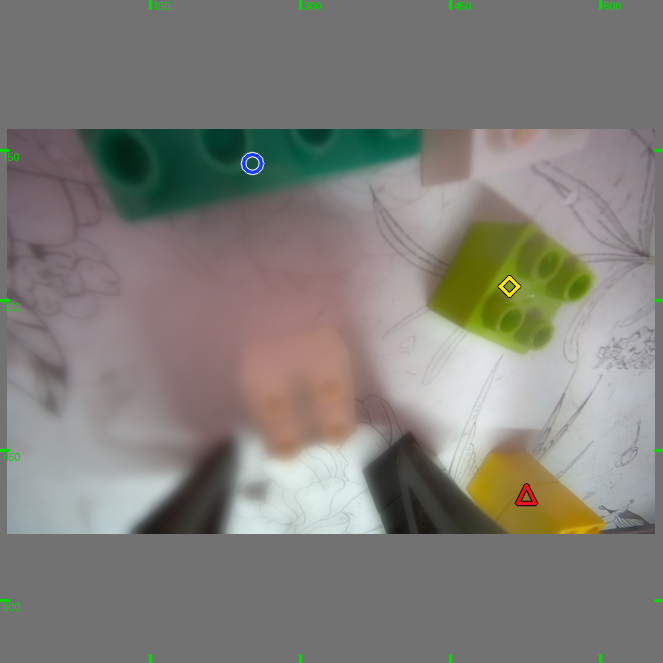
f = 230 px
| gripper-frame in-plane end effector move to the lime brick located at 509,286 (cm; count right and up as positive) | [5.6, 6.8] |
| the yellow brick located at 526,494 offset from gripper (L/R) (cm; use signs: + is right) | 10.4 |
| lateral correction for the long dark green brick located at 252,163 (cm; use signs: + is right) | -1.3 |
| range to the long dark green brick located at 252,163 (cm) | 4.4 |
